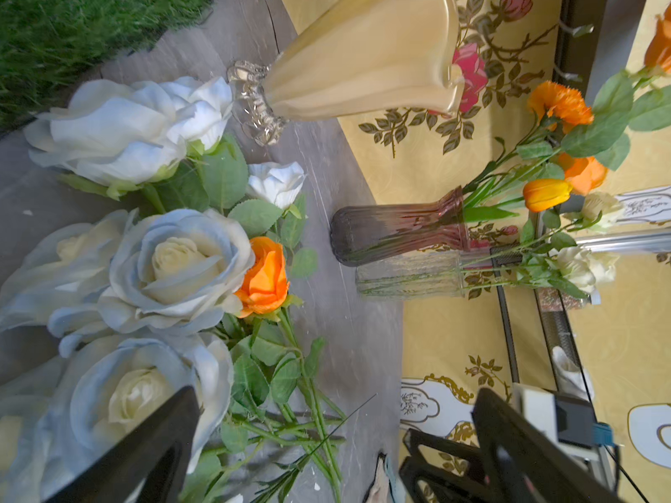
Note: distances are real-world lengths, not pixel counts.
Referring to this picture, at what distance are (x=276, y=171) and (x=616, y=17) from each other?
39.2cm

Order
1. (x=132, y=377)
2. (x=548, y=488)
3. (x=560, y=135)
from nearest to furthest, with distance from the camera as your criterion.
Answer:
(x=548, y=488)
(x=132, y=377)
(x=560, y=135)

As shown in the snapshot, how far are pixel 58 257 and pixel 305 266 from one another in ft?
0.764

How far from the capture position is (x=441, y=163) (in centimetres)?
68.1

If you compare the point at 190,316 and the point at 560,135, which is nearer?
the point at 190,316

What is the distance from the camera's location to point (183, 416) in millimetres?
89

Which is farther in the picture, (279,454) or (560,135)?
(560,135)

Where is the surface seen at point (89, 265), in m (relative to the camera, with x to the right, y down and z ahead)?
(-0.127, 0.007, 0.143)

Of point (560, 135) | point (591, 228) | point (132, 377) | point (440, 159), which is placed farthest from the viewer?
point (440, 159)

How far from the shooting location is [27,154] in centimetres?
15.8

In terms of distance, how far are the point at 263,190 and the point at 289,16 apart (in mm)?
363

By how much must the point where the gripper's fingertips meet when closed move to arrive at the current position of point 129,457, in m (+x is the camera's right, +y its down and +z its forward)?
(-0.049, -0.001, -0.028)

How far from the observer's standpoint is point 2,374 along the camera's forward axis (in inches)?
5.62

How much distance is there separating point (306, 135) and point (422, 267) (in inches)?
11.94

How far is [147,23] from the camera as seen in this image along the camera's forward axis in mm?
210

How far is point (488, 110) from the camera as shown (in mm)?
564

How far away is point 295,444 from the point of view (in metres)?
0.320

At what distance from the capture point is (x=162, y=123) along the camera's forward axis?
157 mm

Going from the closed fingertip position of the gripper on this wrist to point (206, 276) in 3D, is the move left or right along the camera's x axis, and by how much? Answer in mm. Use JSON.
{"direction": "left", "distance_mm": 73}

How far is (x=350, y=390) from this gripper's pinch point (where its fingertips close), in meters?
0.444

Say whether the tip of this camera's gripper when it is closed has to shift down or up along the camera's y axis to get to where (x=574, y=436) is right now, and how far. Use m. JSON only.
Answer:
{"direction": "down", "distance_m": 0.079}

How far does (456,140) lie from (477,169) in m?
0.103

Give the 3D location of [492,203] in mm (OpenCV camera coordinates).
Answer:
(217, -63, 390)

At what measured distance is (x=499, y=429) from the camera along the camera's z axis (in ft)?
0.260

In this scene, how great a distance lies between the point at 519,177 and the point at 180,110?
14.77 inches

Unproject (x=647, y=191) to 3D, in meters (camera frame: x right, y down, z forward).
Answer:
(0.720, -0.131, 0.656)
